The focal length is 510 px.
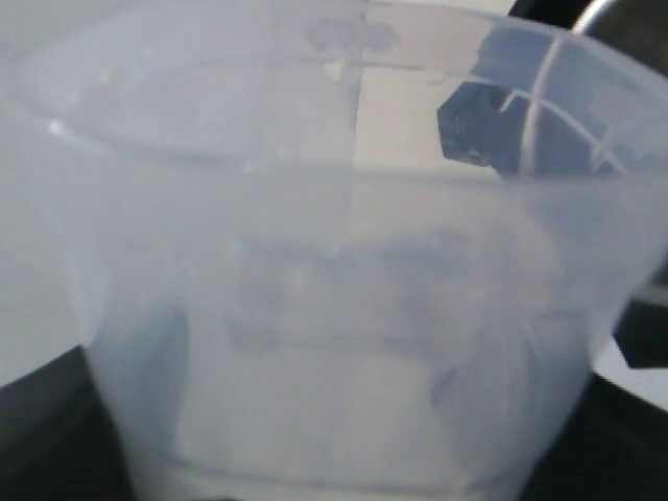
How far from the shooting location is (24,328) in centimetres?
37.9

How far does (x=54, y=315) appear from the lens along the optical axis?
15.35 inches

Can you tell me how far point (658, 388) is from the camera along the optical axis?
0.193 meters

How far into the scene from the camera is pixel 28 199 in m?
0.415

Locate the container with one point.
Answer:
[334,262]

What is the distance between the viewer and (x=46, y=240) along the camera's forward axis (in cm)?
40.9

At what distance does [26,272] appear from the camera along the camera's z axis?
15.50 inches

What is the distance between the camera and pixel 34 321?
38.3cm

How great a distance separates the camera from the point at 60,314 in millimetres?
391
